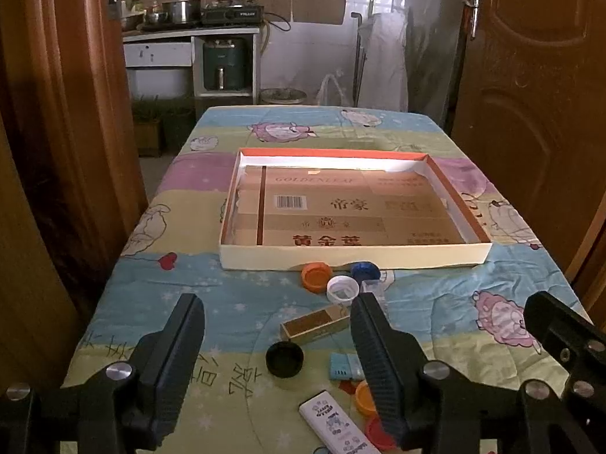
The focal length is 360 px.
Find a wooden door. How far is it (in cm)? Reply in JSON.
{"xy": [556, 35], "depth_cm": 57.3}
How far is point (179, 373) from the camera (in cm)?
8.8
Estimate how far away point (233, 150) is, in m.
0.606
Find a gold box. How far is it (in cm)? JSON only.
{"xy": [315, 323], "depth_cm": 29.1}
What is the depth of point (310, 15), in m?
2.018
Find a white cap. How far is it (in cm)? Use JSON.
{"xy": [341, 288], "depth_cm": 33.1}
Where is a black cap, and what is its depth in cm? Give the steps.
Pixel: (284, 359)
Edge pixels: (265, 359), (304, 359)
Apparent size = 304 - 265 = 39 px
Physical size ≈ 3.0 cm
Distance from the camera = focal length · physical size / apparent size = 360 · 3.0 / 39 = 27.7 cm
